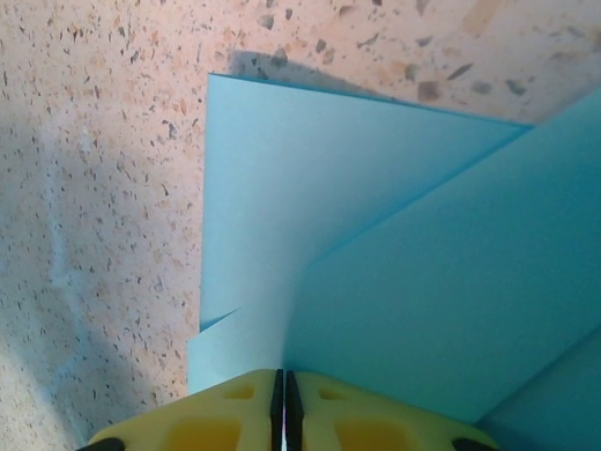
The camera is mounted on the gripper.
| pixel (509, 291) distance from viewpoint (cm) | 6.4 |
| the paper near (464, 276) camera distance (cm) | 6.8 |
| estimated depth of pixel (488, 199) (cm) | 6.4 |
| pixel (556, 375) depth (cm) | 6.3 |
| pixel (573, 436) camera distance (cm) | 6.3 |
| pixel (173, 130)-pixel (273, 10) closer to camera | pixel (273, 10) |
